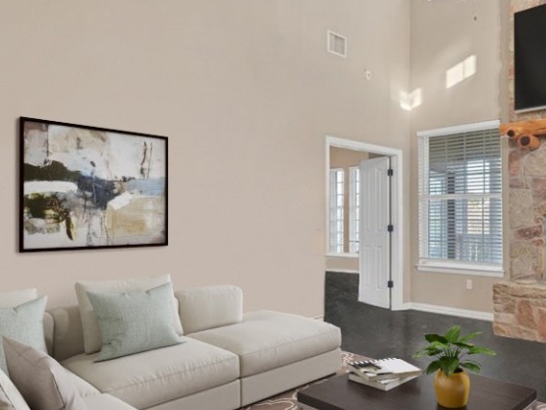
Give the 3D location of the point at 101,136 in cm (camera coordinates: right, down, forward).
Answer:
(-120, -51, 419)

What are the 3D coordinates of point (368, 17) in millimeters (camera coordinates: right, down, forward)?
(1136, -2207, 6073)

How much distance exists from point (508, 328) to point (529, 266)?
2.28ft

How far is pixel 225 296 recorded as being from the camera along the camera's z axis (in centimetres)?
415

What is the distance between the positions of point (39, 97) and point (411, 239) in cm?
440

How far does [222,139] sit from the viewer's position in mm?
4851

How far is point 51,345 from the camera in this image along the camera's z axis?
348cm

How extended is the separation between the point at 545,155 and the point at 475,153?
3.25 ft

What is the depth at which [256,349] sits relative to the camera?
11.5 ft

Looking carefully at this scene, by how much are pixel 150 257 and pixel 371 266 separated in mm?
3391

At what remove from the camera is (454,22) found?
6.08 metres

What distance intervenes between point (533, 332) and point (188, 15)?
170 inches

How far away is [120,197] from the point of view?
14.1ft

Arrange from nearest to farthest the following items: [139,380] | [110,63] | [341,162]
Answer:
[139,380]
[110,63]
[341,162]

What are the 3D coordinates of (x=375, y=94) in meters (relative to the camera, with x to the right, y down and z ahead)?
(1.24, -1.32, 6.19)

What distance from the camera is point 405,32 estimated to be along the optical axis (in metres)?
6.58

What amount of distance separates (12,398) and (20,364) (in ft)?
0.80

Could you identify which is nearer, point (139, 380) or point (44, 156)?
point (139, 380)

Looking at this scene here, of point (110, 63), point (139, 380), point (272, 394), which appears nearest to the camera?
point (139, 380)

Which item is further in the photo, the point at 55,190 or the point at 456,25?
the point at 456,25

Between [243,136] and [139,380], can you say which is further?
[243,136]

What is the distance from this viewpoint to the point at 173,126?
180 inches

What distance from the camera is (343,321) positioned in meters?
6.00
